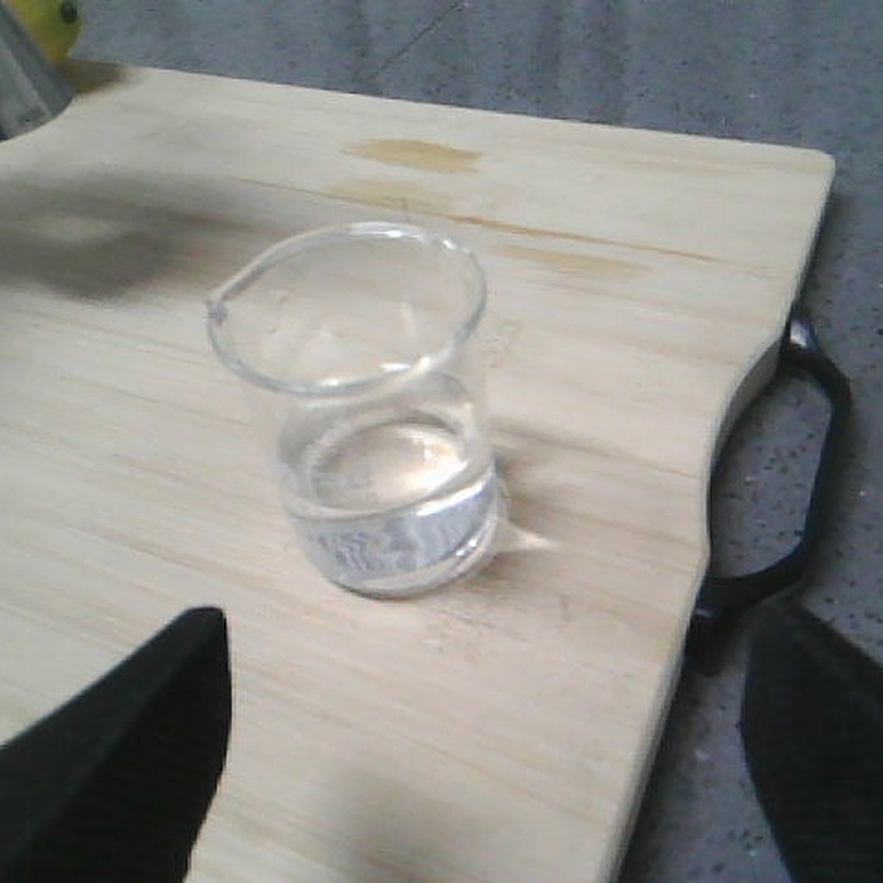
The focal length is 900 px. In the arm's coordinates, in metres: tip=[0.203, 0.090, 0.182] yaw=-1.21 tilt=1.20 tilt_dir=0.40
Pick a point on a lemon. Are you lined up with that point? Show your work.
Lemon: pixel (57, 35)
Spot straight below the gripper: (546, 830)
Offset right in the picture ~ -0.174 m
Offset up in the picture ~ 0.316 m
Picture right, in the arm's axes = (cos(yaw), sin(yaw)) = (cos(-1.21), sin(-1.21)) = (0.353, -0.936)
Picture up, in the arm's axes = (-sin(yaw), cos(yaw)) = (0.936, 0.353)
Move = offset right * picture right + offset up * picture up = -0.174 * (0.353, -0.936) + 0.316 * (0.936, 0.353) = (0.234, 0.274) m
Target = tip + move = (0.203, 0.090) + (0.234, 0.274) = (0.437, 0.364) m
Length of the move = sqrt(0.234**2 + 0.274**2) = 0.360 m
Lined up (within 0.02 m)? 0.360 >= 0.02, so no
